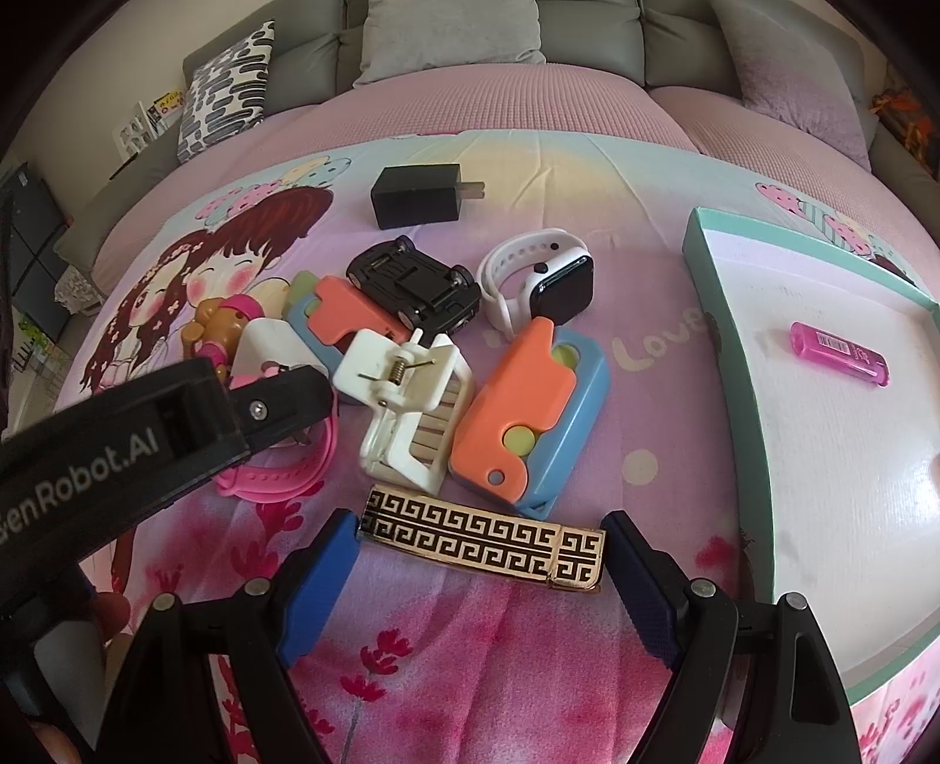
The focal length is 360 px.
how wide the orange-and-blue toy at (520, 439) is?
1) 0.109 m
2) 0.066 m
3) 0.178 m
4) 0.040 m
=> 4)
Need to know the nearer one: the orange-and-blue toy at (520, 439) or the black toy car.
1) the orange-and-blue toy
2) the black toy car
=> 1)
